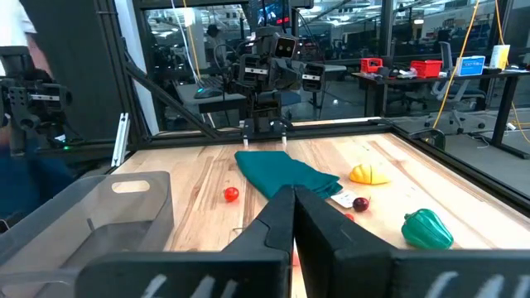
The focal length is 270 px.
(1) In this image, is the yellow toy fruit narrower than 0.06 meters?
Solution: yes
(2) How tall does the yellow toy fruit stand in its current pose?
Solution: 0.025 meters
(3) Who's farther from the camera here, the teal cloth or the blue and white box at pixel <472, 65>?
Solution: the blue and white box
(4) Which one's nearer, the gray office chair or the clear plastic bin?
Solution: the clear plastic bin
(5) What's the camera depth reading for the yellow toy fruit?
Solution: 0.504 meters
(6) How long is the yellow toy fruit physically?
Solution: 0.067 meters
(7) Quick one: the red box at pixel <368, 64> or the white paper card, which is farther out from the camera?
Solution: the red box
